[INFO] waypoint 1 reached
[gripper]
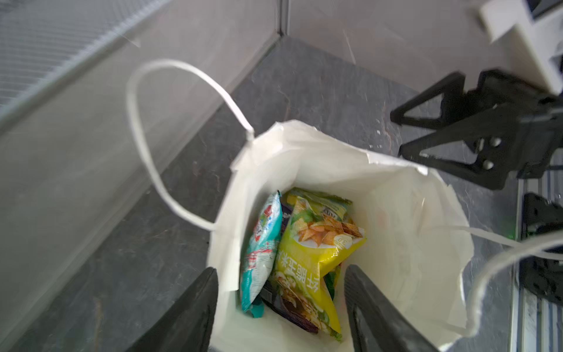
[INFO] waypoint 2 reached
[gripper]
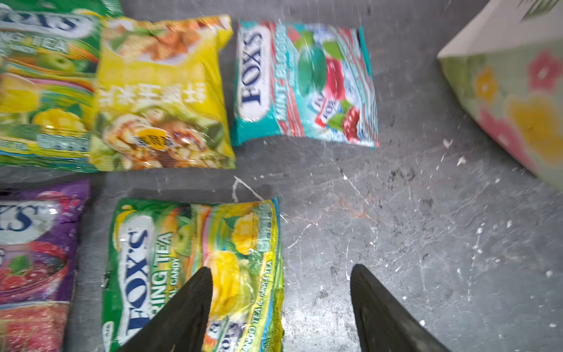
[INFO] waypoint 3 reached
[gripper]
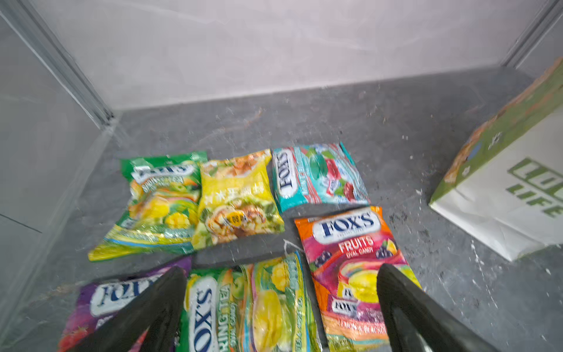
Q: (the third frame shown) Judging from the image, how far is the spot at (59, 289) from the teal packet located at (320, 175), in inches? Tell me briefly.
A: Looks like 15.3 inches.
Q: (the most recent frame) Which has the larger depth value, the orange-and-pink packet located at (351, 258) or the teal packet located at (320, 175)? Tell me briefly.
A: Probably the teal packet.
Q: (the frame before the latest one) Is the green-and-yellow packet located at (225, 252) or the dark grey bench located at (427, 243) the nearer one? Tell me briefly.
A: I'd say the green-and-yellow packet.
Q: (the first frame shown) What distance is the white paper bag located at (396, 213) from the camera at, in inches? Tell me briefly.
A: It's about 9.1 inches away.
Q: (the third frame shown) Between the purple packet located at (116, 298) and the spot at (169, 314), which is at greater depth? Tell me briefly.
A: The purple packet located at (116, 298), I'd say.
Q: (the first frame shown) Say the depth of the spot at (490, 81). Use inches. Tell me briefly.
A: About 7.3 inches from the camera.
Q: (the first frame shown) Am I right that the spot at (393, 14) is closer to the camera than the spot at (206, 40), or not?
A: no
